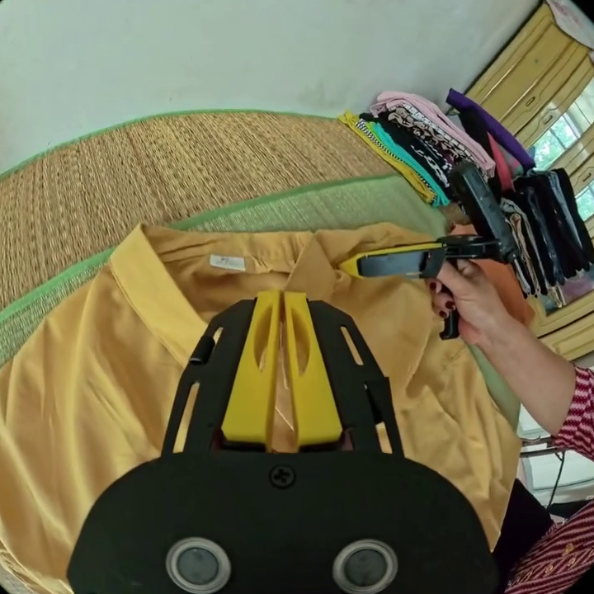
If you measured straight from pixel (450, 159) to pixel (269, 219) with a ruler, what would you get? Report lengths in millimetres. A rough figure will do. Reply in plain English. Just about 525 mm.
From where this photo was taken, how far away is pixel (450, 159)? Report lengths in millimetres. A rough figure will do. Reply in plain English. Roughly 456 mm from the viewpoint.
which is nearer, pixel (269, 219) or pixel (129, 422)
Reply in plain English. That's pixel (129, 422).
